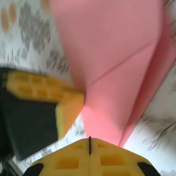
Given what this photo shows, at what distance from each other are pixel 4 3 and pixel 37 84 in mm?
207

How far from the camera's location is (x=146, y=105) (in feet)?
0.318

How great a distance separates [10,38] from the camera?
9.62 inches

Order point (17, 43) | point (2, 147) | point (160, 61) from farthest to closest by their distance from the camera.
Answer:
point (17, 43)
point (2, 147)
point (160, 61)

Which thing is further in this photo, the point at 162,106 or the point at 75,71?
the point at 75,71

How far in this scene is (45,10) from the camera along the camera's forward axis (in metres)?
0.159

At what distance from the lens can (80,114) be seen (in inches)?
5.82

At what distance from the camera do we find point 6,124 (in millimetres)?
91

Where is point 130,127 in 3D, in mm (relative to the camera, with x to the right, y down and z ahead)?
(31, 28, 108)

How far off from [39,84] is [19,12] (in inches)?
5.73

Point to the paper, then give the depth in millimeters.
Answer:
[118, 65], 107 millimeters

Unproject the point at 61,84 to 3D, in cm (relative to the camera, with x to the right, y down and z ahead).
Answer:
(-2.3, -0.3, 13.1)

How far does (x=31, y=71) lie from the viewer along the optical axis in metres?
0.130

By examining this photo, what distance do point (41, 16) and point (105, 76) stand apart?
0.109m

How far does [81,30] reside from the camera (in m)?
0.127

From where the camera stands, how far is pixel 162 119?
91 millimetres

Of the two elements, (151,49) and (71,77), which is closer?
(151,49)

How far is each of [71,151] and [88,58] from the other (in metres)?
0.078
